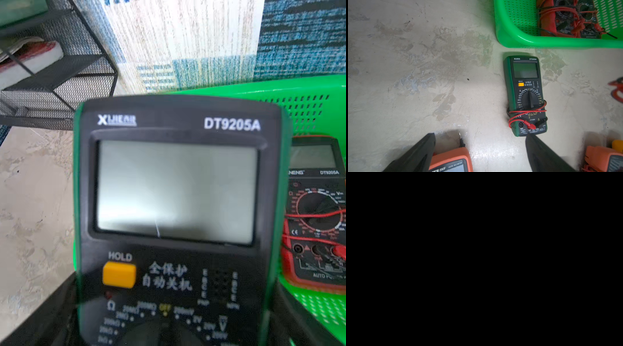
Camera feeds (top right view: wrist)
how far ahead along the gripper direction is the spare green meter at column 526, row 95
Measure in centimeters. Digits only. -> 11.8
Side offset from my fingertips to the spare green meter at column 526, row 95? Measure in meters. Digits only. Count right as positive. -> 0.099
